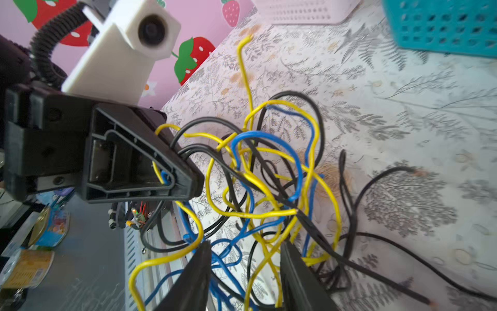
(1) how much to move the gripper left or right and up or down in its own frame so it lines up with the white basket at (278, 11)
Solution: Right: 7.1 cm, up: 16.4 cm.
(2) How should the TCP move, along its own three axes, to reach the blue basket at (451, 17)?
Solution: Right: 18.2 cm, up: 11.6 cm, forward: 12.1 cm.
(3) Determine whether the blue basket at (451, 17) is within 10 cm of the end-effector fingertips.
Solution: No.
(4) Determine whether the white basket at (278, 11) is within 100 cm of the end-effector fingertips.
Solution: Yes.
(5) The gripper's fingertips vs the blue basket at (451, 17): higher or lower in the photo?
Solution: Lower.
